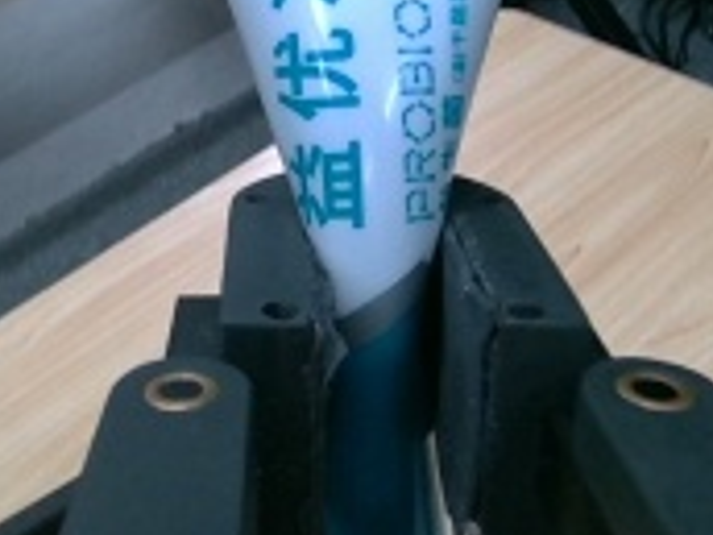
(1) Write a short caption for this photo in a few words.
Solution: Gripper holding a printed white tube
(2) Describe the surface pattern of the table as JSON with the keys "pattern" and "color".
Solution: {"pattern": "wood grain", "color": "light brown"}
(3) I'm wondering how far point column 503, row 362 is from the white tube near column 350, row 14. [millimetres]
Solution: Close to 33 mm.
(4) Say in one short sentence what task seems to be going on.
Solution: A black gripper is grasping a white tube above a wooden surface.
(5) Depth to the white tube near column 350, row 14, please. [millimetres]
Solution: It's 77 mm away.
